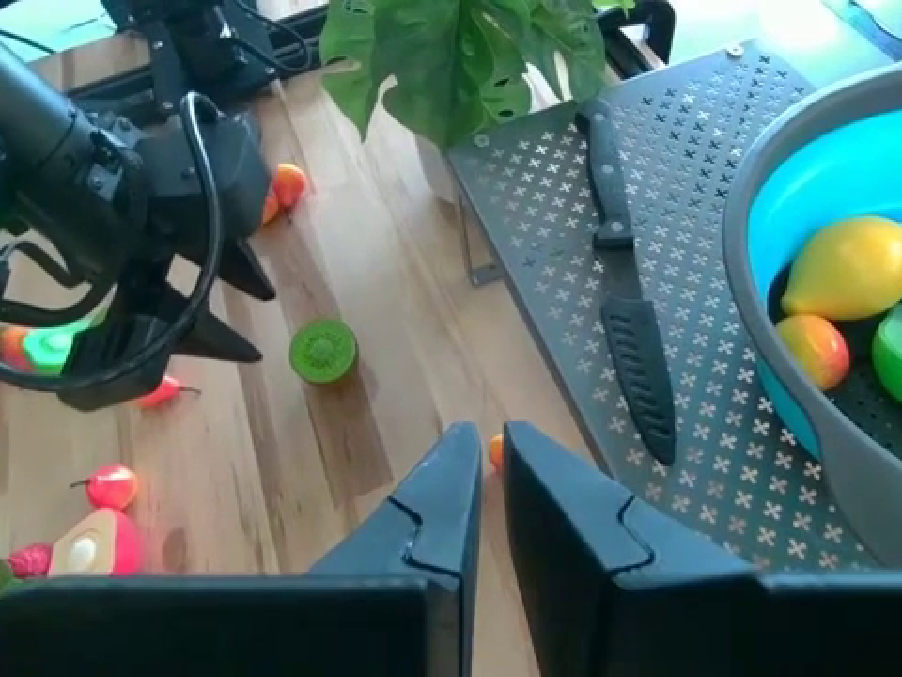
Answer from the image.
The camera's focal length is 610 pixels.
Q: If the small orange-red fruit @ (814, 352) were spun around to face directly toward the leafy plant, which side of the picture would it be facing, right or left?
A: left
Q: If a curtain were drawn across the photo starting from the left edge, would the lemon be hidden before the centre is?
A: no
Q: As a diptych made by cutting this image in two, which panel omits the small orange-red fruit @ (814, 352), right or left?
A: left
Q: To increase the gap between the lemon and the leafy plant by moving only the lemon, do I sweep it left or right in the image?
A: right
